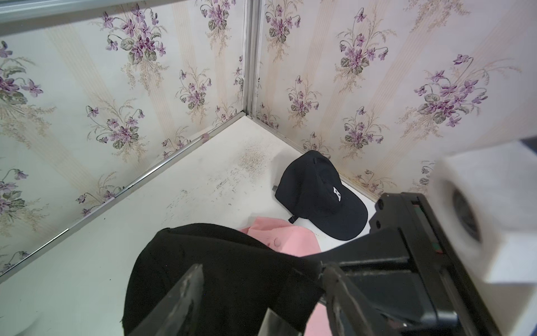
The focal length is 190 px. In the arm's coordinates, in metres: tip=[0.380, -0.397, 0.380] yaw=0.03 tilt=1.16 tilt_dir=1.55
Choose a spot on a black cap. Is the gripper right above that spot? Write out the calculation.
Black cap: pixel (312, 193)
Where the gripper would land: (243, 315)
Error right in the picture ≈ 0.155 m
Error up in the picture ≈ 0.231 m
Picture right, in the arm's axes = (cos(yaw), sin(yaw)) = (cos(0.03), sin(0.03)) = (1.000, 0.030)
Picture up, in the arm's axes = (-sin(yaw), cos(yaw)) = (-0.030, 1.000)
Move = error right · picture right + error up · picture up = 0.155 · (1.000, 0.030) + 0.231 · (-0.030, 1.000) = (0.148, 0.236) m
Target = tip + move = (0.380, -0.397) + (0.148, 0.236) = (0.528, -0.161) m
Distance to move = √(0.148² + 0.236²) = 0.279 m
Lined up (within 0.02 m)? 0.279 ≥ 0.02, so no
